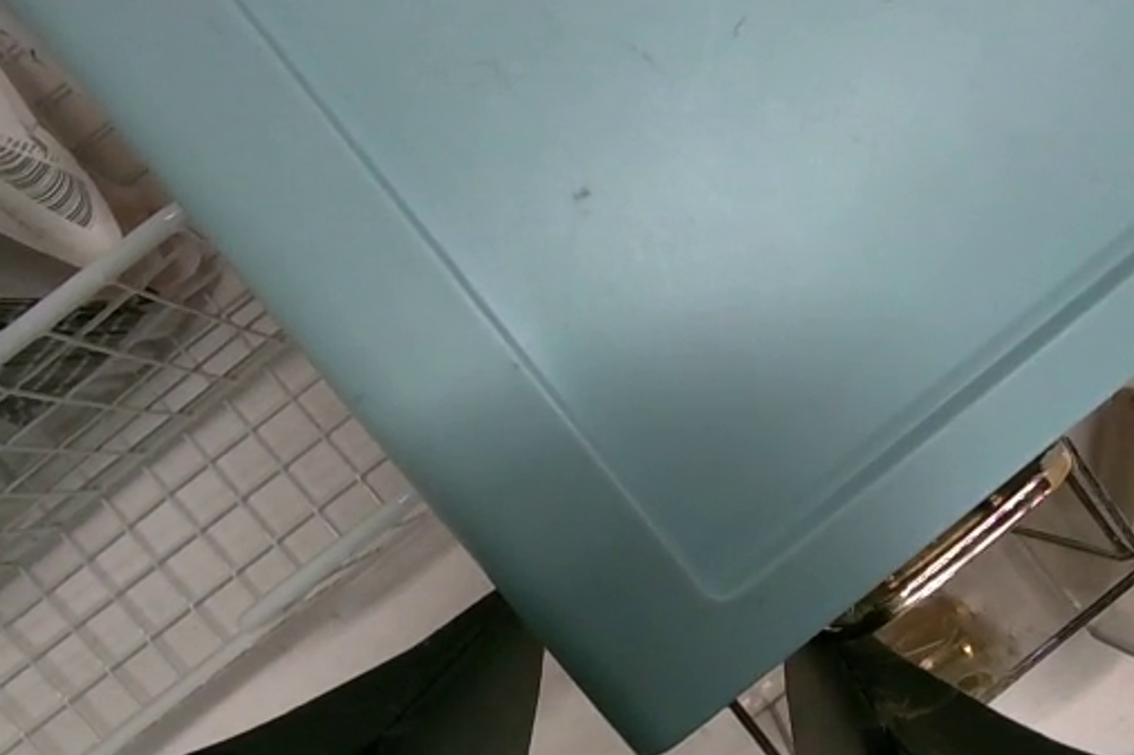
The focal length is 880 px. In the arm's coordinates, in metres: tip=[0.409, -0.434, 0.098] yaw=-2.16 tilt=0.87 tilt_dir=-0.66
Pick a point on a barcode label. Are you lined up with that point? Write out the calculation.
Barcode label: pixel (59, 189)
Spot straight below the gripper: (655, 598)
Gap right in the image ≈ -0.111 m
Gap up in the image ≈ 0.076 m
Image right, in the arm's axes = (cos(yaw), sin(yaw)) = (cos(-2.16), sin(-2.16)) = (-0.556, -0.831)
Image up, in the arm's axes = (-sin(yaw), cos(yaw)) = (0.831, -0.556)
Move = gap right × image right + gap up × image up = -0.111 × (-0.556, -0.831) + 0.076 × (0.831, -0.556) = (0.125, 0.050) m
Target = tip + move = (0.409, -0.434) + (0.125, 0.050) = (0.534, -0.384) m
Distance to move = √(0.125² + 0.050²) = 0.135 m
Lined up (within 0.02 m)? 0.135 ≥ 0.02, so no
